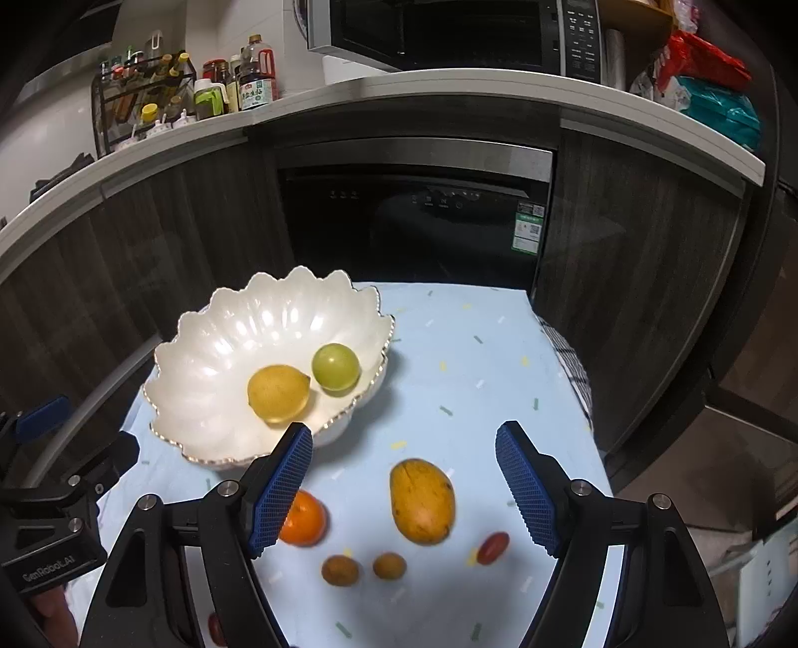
gripper aperture needed for the green fruit at 336,368?
(A) 0.10 meters
(B) 0.05 meters
(B)
From where this photo was taken, how far away is the bowl?
(A) 0.12 meters
(B) 0.26 meters
(C) 0.18 meters
(D) 0.38 meters
(D)
How far off is the green fruit at 336,368 from whoever took this picture?
(A) 0.44 meters
(B) 0.28 meters
(B)
